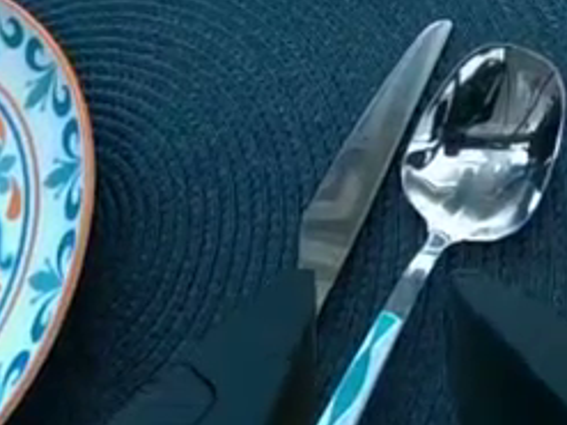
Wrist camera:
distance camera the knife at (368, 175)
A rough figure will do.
23 cm
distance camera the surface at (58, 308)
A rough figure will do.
23 cm
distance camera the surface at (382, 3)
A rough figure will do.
25 cm
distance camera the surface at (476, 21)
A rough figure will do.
24 cm
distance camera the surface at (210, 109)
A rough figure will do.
26 cm
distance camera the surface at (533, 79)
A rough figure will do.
20 cm
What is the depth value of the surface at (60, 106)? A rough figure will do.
26 cm
